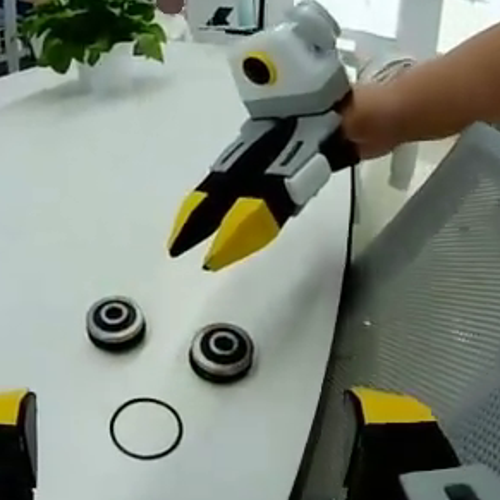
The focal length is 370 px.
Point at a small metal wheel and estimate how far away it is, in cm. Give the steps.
Position in the image: (220, 353)
Opposite edges: (189, 353), (255, 353)
Span in the image = 255 - 189 = 66 px
Actual span ≈ 4.3 cm
Depth = focal length * actual span / span in the image = 370 * 4.3 / 66 = 24.1 cm
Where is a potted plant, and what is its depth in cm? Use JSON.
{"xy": [79, 26], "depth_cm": 69.8}
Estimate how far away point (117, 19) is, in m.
0.703
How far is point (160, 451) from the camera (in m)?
0.186
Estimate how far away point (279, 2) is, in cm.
447.3
